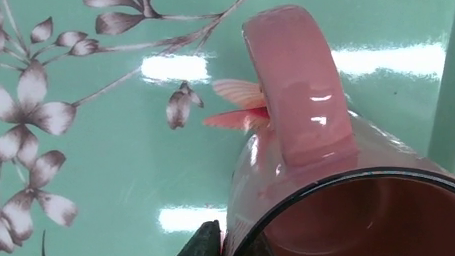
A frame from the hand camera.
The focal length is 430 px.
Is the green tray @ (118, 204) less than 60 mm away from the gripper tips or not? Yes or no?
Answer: No
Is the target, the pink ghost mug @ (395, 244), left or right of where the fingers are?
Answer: right
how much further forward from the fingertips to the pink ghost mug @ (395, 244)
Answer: About 9 mm, forward only.
